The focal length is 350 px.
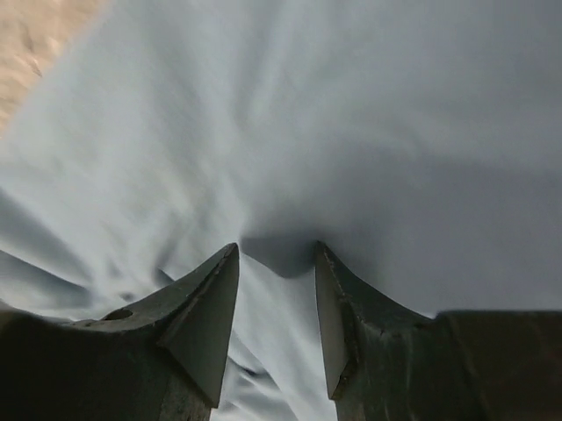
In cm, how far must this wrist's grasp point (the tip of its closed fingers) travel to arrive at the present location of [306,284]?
2.7

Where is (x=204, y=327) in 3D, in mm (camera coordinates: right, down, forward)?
(-22, 32, 91)

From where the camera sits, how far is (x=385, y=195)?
0.424 feet

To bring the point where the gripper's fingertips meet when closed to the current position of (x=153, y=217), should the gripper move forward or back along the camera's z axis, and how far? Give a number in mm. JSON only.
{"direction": "forward", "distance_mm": 33}

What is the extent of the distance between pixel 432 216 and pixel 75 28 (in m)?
0.161

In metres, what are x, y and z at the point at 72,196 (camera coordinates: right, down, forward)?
(-0.113, -0.007, 0.180)

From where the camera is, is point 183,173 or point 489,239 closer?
point 489,239

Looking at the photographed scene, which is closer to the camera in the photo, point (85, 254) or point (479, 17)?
point (479, 17)

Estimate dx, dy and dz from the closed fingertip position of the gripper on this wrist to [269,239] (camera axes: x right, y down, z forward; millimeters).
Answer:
(-3, -5, 9)

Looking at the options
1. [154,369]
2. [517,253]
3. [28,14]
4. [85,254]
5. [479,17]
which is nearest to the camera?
[154,369]

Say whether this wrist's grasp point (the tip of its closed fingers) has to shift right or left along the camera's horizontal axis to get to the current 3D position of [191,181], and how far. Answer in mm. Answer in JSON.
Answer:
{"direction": "left", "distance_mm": 39}

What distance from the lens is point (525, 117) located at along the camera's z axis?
0.103m

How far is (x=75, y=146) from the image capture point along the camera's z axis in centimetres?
16.8

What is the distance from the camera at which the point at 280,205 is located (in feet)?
0.484

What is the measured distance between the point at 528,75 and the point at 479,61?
14 mm

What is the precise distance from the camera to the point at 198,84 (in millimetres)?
133

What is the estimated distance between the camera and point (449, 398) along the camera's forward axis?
33 millimetres

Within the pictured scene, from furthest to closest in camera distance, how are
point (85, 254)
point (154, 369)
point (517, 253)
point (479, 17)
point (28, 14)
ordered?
point (85, 254), point (28, 14), point (517, 253), point (479, 17), point (154, 369)

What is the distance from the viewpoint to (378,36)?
10.5 cm

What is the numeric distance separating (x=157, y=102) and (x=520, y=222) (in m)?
0.145

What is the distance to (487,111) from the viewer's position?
10.6 cm

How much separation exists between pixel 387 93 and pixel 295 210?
5.9 centimetres

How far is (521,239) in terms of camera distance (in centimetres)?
12.1

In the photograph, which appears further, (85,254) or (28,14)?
(85,254)

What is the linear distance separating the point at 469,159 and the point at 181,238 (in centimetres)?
13.9

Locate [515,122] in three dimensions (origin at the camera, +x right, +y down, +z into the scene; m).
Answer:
(0.070, -0.026, 0.105)

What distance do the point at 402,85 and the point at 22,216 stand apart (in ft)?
0.779
